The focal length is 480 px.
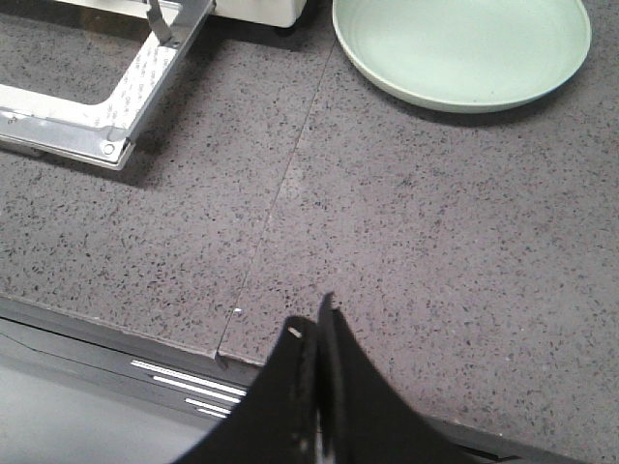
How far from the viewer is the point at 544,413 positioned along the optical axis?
9.96 inches

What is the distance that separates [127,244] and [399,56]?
251 mm

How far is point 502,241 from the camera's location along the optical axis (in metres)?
0.30

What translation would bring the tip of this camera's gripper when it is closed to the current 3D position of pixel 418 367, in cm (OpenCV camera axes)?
(5.9, 5.0, 14.9)

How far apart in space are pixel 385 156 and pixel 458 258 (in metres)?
0.09

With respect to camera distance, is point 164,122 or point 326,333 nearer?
point 326,333

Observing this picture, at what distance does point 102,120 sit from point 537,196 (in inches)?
11.49

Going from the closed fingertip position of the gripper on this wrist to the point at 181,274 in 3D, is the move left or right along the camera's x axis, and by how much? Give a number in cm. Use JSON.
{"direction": "left", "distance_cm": 8.1}

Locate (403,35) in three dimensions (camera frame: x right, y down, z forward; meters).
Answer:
(0.080, -0.153, 0.394)

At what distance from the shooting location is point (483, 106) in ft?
1.07

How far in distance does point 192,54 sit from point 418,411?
315 mm

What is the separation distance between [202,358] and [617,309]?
0.799 feet

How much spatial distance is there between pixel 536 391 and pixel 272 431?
237 millimetres

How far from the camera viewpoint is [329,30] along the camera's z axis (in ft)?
1.33

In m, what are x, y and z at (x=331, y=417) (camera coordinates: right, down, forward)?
(0.004, 0.033, 0.081)

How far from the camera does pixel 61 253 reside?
304 mm

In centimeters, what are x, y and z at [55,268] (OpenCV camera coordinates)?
(-15.6, 3.0, 29.9)

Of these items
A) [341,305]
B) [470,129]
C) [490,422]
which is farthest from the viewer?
[470,129]

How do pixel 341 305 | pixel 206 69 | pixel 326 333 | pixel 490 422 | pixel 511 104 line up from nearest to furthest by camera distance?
pixel 326 333, pixel 490 422, pixel 341 305, pixel 511 104, pixel 206 69

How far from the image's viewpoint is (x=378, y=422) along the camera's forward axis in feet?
0.23

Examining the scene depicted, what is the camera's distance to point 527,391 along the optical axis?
25.9 centimetres

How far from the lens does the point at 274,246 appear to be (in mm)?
305

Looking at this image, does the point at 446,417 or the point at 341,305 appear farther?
the point at 341,305

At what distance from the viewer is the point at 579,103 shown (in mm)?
360

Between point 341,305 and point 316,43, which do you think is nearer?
point 341,305

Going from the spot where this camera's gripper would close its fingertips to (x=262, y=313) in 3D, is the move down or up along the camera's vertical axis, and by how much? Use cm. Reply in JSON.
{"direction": "down", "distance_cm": 2.3}

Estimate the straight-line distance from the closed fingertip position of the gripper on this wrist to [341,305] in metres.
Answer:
0.17
